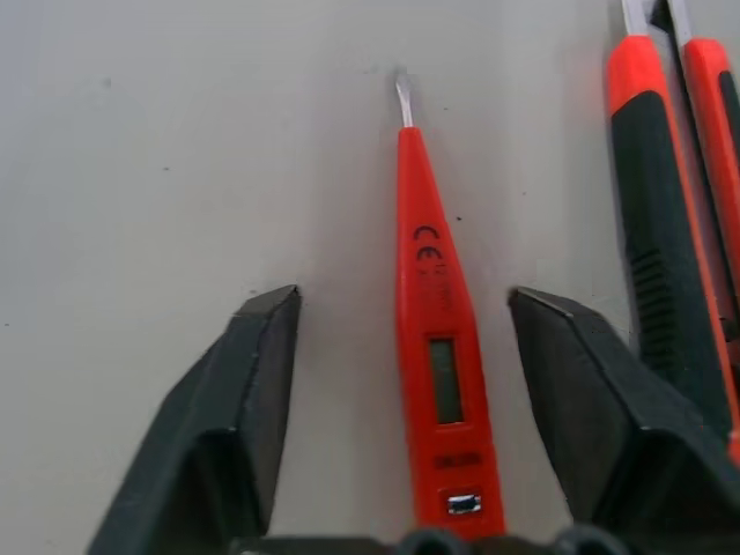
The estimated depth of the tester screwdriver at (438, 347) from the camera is 9 centimeters.
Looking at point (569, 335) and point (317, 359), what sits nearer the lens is point (569, 335).
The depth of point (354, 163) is 11 centimeters.
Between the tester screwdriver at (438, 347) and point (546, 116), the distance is 7 centimeters.
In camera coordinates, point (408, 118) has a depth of 11 centimeters.
